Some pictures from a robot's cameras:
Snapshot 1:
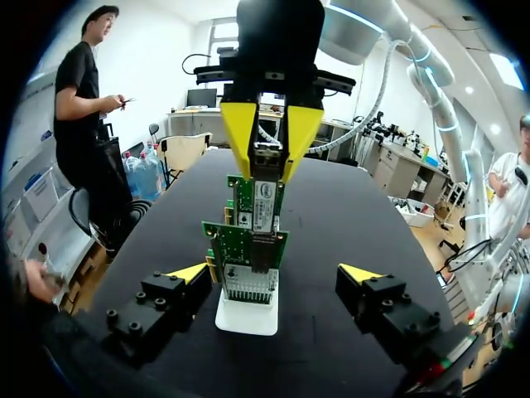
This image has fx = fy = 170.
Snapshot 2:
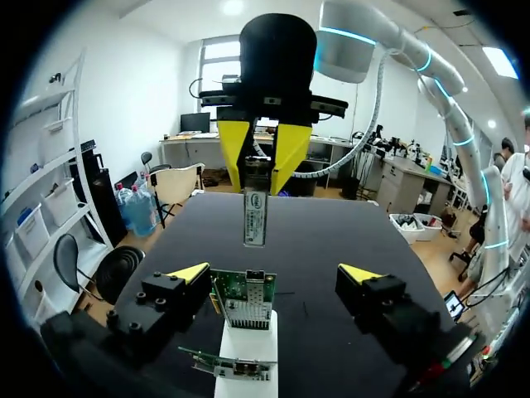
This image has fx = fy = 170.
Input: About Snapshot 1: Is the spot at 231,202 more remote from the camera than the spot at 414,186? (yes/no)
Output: No.
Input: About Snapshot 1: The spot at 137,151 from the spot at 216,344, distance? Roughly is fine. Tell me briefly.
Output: I'd say 241 cm.
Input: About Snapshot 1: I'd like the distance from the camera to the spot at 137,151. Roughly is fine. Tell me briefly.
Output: Estimated at 167 cm.
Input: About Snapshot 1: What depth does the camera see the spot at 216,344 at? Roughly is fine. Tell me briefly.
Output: 15 cm, roughly.
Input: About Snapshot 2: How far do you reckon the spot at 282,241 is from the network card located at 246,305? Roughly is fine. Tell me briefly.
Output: Just about 25 cm.
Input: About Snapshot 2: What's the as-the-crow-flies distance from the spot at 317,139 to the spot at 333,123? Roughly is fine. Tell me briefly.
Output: Close to 71 cm.
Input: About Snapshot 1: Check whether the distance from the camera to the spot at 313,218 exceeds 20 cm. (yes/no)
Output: Yes.
